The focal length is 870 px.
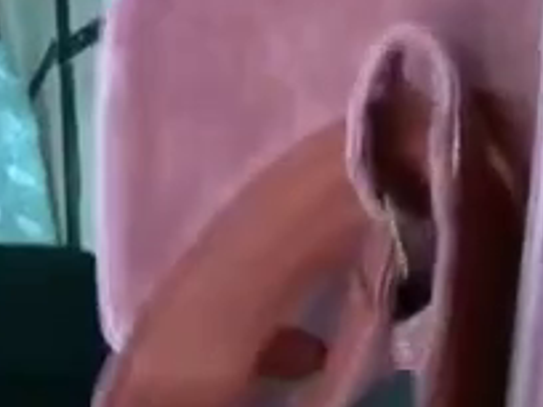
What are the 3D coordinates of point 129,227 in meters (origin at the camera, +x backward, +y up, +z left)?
(-0.213, -0.006, 0.032)

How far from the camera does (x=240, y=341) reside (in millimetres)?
203

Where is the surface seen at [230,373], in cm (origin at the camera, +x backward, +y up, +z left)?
(-20.4, -4.0, 0.9)

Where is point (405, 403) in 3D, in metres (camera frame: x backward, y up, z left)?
(-0.093, -0.022, -0.015)

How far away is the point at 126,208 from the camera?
0.694 feet

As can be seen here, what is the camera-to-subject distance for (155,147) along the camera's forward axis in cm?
21.0

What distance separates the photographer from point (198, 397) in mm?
201

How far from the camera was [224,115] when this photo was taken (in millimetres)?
209

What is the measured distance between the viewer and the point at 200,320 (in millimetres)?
203

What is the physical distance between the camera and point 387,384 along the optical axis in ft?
0.326

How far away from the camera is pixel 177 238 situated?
0.213m

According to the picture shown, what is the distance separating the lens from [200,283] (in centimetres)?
20.3
